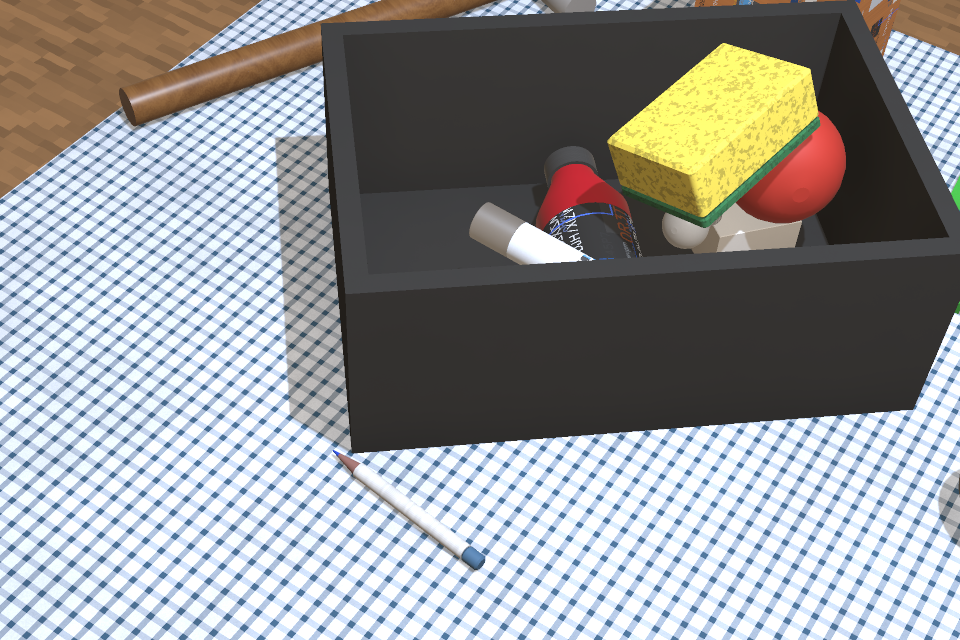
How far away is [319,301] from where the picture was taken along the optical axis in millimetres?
810

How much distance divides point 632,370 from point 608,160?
0.193 m

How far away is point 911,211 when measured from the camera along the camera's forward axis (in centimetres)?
73.4

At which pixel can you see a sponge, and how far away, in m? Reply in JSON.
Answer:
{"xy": [715, 133], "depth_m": 0.713}

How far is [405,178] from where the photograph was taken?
33.88 inches

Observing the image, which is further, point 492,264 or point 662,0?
point 662,0

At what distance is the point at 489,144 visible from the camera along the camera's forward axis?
849 millimetres

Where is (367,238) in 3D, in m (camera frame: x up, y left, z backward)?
(0.047, 0.065, -0.841)

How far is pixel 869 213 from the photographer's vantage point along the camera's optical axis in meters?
0.789

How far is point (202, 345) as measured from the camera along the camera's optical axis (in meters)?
0.785

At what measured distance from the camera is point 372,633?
26.51 inches

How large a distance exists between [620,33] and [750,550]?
290 millimetres

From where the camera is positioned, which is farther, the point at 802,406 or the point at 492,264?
the point at 492,264

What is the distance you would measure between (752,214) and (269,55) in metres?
0.327

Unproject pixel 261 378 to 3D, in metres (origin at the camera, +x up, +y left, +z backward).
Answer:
(-0.031, 0.116, -0.772)

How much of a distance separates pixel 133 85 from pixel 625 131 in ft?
1.074

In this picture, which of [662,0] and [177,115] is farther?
[662,0]

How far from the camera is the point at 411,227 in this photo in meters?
0.848

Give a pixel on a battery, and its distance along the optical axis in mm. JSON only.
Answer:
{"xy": [519, 238], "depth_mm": 744}
